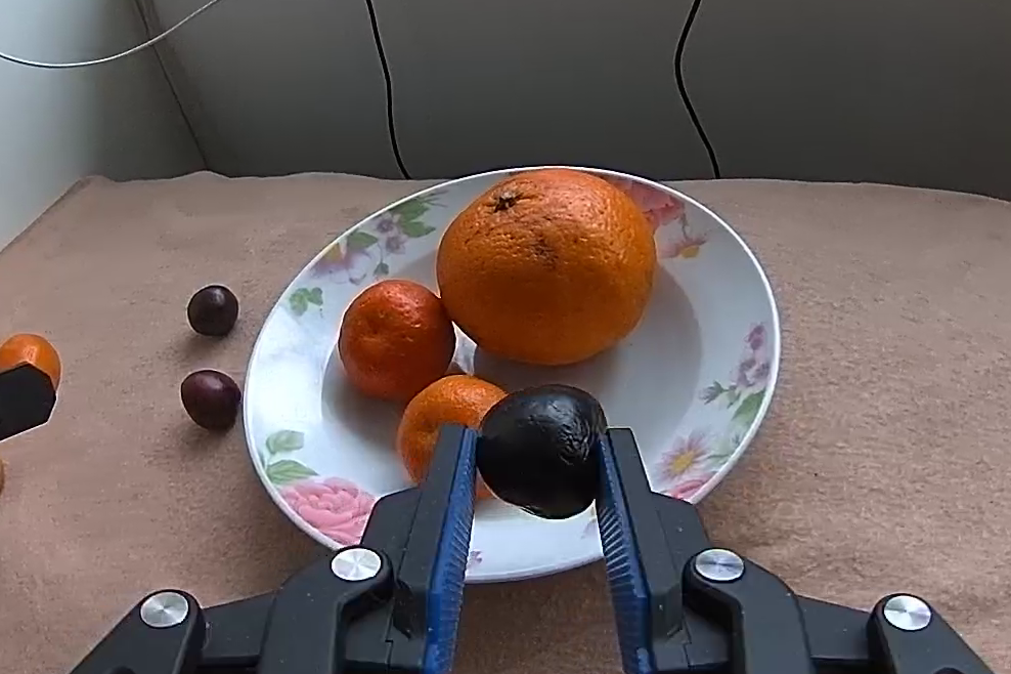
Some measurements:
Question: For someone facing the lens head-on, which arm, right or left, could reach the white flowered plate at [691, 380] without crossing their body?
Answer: left

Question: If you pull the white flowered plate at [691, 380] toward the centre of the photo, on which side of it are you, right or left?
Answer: left

